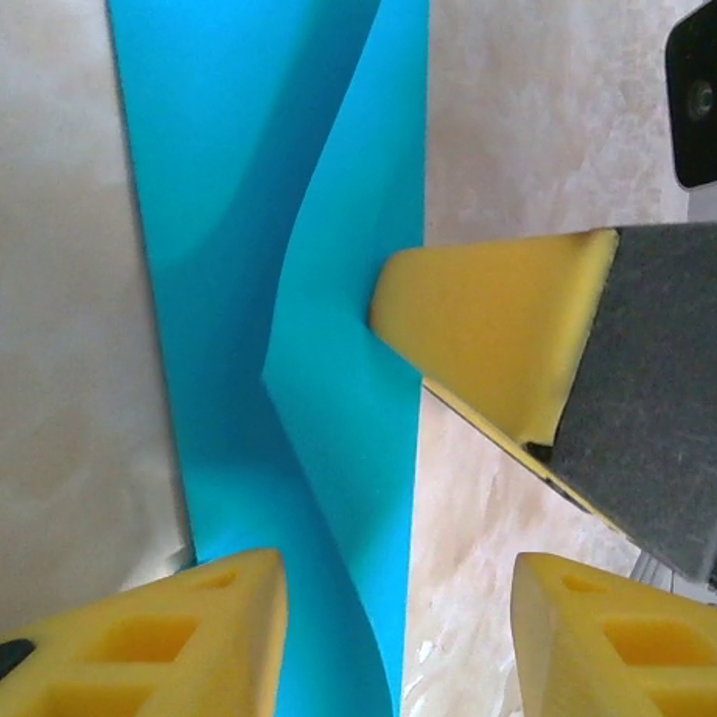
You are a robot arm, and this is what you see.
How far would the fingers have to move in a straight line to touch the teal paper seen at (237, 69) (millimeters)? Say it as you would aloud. Eighty-five millimetres.
